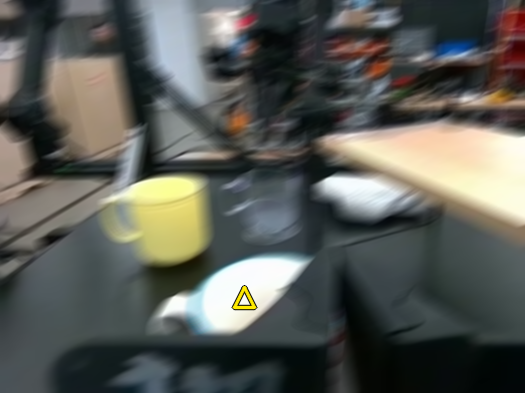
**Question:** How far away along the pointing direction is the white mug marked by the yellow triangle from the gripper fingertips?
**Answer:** 90 millimetres

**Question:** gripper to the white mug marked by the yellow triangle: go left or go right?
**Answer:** Left

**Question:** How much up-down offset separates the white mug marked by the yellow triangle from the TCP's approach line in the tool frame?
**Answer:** 81 millimetres down

